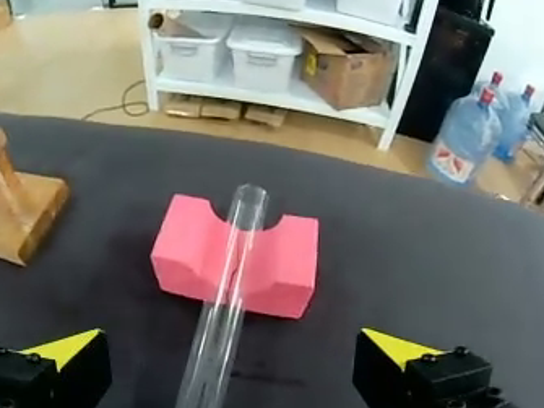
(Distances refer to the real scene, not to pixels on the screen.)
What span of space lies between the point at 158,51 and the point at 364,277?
1.523 m

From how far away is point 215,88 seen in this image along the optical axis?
1470 millimetres

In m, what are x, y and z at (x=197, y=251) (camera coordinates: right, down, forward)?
(-0.036, 0.023, 0.164)

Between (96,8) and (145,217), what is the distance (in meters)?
3.694

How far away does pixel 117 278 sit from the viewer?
0.604ft

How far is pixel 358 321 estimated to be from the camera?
7.36 inches

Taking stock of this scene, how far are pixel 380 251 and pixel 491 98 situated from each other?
4.589 feet

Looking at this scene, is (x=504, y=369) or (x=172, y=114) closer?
(x=504, y=369)

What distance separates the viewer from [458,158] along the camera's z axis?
4.423 ft

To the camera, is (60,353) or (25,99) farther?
(25,99)

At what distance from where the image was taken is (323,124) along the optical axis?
64.81 inches

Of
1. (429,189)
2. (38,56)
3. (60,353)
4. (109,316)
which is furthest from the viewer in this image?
(38,56)

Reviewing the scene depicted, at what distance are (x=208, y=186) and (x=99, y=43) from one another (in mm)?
2615

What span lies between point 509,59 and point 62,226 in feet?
6.999

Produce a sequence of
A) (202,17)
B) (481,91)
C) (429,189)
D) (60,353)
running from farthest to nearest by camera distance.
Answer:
1. (202,17)
2. (481,91)
3. (429,189)
4. (60,353)

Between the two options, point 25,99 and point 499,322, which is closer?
point 499,322

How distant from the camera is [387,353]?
0.287 ft

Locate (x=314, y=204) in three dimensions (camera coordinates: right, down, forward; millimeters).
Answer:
(30, 0, 246)

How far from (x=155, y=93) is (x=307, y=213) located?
59.99 inches

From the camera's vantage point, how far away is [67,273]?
0.180 metres

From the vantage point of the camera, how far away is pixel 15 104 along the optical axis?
1.600m

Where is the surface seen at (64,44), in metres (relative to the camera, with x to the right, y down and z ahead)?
(-1.631, -1.306, 2.172)

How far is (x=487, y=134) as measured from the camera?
1199 mm
